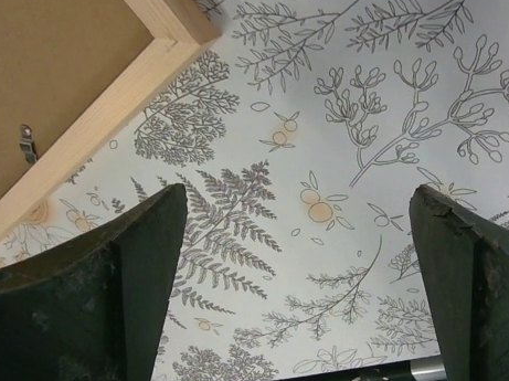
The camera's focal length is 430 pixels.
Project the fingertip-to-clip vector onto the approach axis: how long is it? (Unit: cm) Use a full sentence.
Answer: The along-axis distance from the fingertips to the clip works out to 7.1 centimeters.
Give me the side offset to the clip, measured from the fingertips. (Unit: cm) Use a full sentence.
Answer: Seen from the wrist camera, the clip is offset from the fingertips by 15.0 centimeters to the left.
